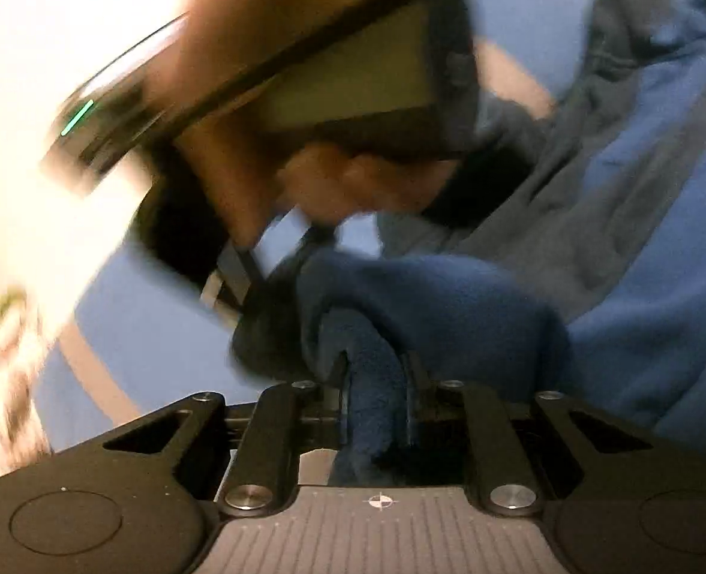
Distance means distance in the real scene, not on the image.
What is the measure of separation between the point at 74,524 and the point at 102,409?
544 mm

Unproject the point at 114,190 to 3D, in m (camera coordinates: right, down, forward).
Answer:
(-0.493, -0.191, 0.809)

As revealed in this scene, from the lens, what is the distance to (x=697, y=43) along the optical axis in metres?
0.223

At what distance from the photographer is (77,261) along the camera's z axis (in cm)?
85.4

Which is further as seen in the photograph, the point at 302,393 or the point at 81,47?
the point at 81,47

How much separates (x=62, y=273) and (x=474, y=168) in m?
0.926

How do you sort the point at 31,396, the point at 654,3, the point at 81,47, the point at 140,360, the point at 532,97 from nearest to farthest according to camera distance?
the point at 654,3 → the point at 532,97 → the point at 140,360 → the point at 31,396 → the point at 81,47

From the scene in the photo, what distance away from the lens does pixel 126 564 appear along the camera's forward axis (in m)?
0.045

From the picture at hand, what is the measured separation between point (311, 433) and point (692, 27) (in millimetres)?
378

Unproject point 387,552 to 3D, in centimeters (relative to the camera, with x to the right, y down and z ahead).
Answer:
(0.4, 3.5, 5.1)

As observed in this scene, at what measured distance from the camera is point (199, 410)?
0.088 meters

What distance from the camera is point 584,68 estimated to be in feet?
1.109

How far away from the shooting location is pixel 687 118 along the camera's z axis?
20.6cm

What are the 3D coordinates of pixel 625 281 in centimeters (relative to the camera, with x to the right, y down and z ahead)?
(13.2, -0.2, 18.9)

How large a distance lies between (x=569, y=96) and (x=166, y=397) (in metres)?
0.534

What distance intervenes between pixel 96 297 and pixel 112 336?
5.7 cm

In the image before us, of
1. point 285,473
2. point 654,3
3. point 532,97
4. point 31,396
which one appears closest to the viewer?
point 285,473

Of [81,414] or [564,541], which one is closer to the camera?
[564,541]

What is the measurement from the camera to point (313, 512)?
5.9cm

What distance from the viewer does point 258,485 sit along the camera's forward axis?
65mm

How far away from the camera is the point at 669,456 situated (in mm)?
60

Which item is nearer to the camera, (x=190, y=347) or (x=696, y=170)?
(x=696, y=170)

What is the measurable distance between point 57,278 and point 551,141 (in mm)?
1005
